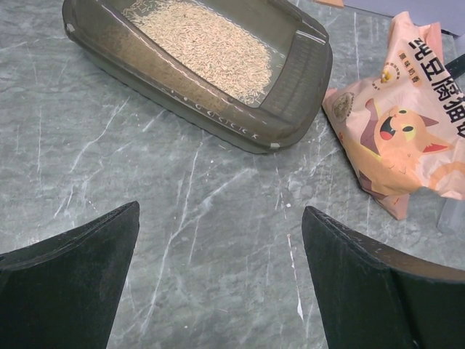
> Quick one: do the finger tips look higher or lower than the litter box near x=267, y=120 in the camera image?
lower
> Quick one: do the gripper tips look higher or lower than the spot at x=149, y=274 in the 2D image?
higher
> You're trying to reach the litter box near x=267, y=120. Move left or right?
right
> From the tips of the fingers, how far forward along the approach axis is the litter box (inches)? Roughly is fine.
8
